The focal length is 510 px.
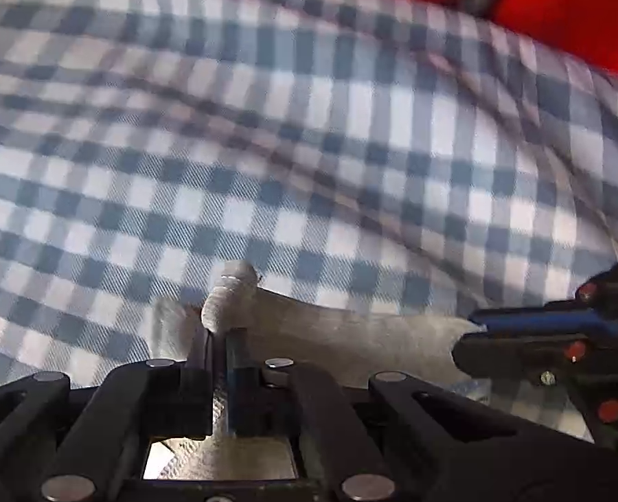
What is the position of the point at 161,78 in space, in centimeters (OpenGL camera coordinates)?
(-8.7, 10.4, -28.9)

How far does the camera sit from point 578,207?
258 mm

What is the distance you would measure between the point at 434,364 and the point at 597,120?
0.244m

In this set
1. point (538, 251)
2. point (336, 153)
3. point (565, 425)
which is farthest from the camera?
point (336, 153)

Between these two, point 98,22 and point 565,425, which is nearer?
point 565,425

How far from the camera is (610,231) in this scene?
0.916ft

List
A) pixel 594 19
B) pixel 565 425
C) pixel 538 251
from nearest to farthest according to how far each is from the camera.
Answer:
pixel 565 425 → pixel 538 251 → pixel 594 19

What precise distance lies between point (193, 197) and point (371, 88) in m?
0.117

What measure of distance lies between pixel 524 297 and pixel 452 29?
7.46 inches

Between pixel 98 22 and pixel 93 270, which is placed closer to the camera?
pixel 93 270

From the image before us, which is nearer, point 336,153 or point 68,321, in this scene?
point 68,321

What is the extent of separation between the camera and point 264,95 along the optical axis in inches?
11.44

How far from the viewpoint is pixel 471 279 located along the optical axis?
24.5 cm

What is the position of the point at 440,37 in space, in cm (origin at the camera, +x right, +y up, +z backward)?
(9.3, 14.1, -32.0)

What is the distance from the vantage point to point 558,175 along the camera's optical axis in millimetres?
266

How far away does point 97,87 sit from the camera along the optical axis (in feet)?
0.916

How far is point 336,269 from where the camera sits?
0.233m

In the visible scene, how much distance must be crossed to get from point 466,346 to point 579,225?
5.12 inches

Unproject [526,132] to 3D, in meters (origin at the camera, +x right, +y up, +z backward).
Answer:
(0.135, 0.069, -0.289)

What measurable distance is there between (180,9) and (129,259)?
0.173 m

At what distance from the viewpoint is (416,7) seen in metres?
0.325

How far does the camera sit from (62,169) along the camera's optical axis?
25.2 cm

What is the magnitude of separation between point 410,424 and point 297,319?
0.089m
